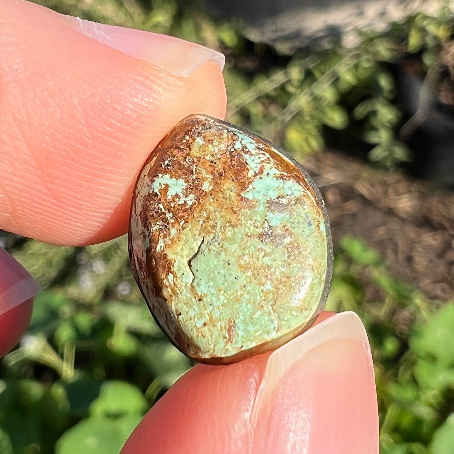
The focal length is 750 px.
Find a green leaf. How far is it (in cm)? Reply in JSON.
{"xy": [118, 400], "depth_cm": 22.5}
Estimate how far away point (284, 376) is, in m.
0.187
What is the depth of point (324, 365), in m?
0.189
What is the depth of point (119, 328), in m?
0.254
